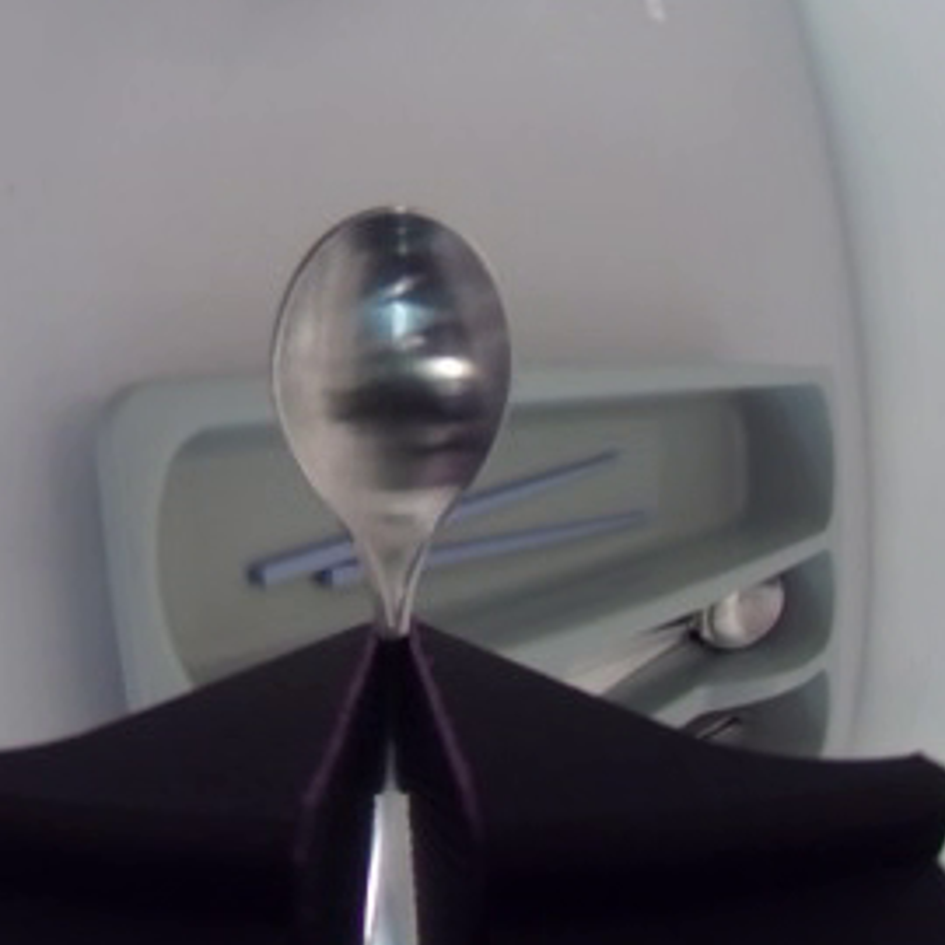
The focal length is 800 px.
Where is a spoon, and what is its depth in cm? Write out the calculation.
Pixel: (390, 344)
Edges: (281, 421), (498, 421)
Size in the image = 498 − 281 = 217 px
True size ≈ 2.8 cm
Depth = focal length × true size / size in the image = 800 × 2.8 / 217 = 10.3 cm
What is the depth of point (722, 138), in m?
0.430
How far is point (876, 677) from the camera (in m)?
0.582
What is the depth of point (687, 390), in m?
0.286
